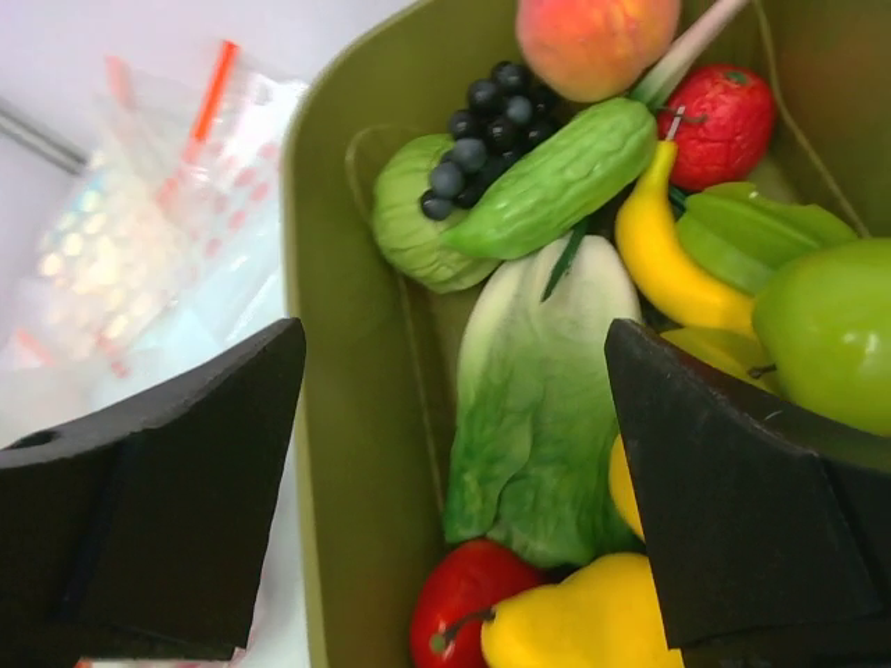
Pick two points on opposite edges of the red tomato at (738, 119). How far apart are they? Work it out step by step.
True span ≈ 5.5 cm
Opposite edges: (677, 134), (774, 111)
Span in pixels = sqrt((774 - 677)^2 + (134 - 111)^2) = 100 px
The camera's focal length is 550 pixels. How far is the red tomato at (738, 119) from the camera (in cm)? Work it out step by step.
Depth = focal length * true span / span in pixels = 550 * 5.5 / 100 = 30.2 cm
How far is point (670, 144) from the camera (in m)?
0.305
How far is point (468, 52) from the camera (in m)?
0.332
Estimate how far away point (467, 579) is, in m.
0.217
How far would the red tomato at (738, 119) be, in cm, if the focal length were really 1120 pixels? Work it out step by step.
Depth = focal length * true span / span in pixels = 1120 * 5.5 / 100 = 61.6 cm
